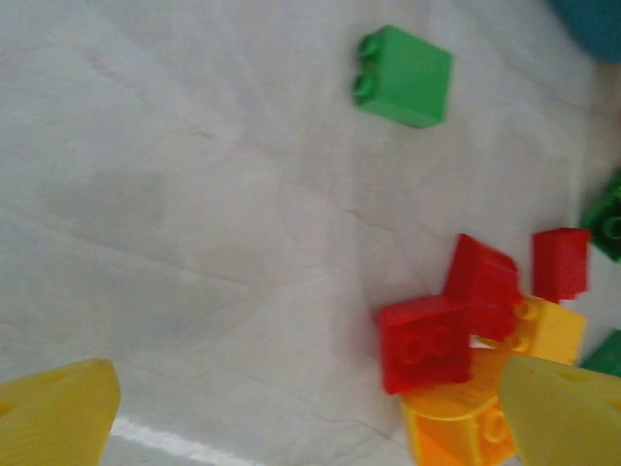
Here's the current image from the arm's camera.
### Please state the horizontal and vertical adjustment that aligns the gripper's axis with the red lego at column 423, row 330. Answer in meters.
right: 0.051m, down: 0.037m

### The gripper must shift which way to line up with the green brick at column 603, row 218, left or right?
right

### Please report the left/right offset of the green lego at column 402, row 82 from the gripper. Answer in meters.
right: 0.040m

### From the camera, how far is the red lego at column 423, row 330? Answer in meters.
approx. 0.164m

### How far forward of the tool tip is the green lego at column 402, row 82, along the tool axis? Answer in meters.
approx. 0.101m

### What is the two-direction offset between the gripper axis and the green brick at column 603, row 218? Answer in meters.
right: 0.183m, down: 0.021m

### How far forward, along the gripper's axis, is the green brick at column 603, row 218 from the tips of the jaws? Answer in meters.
approx. 0.144m

